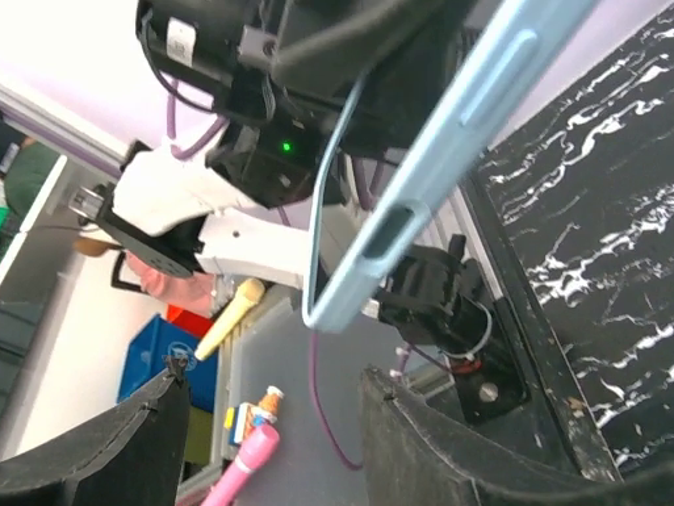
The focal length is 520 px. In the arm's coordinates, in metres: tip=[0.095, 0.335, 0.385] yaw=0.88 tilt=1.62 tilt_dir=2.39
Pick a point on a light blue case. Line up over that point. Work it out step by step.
Light blue case: at (535, 20)
Spot straight below the gripper: right of the image
Offset right in the image: about 0.100 m (as if seen from straight overhead; perspective puts the point's pixel left of the landing spot)
Offset up in the image: about -0.011 m
Image right, in the arm's axes = (cos(yaw), sin(yaw)) = (cos(0.88), sin(0.88)) = (0.637, 0.771)
Image up, in the arm's axes = (-sin(yaw), cos(yaw)) = (-0.771, 0.637)
Move = offset right * image right + offset up * image up = 0.100 * (0.637, 0.771) + (-0.011) * (-0.771, 0.637) = (0.072, 0.070) m
Goal = tip + move = (0.095, 0.335) + (0.072, 0.070) = (0.167, 0.405) m
Length of the move = sqrt(0.072^2 + 0.070^2) = 0.100 m
Lined up already (within 0.02 m)? 0.100 >= 0.02, so no
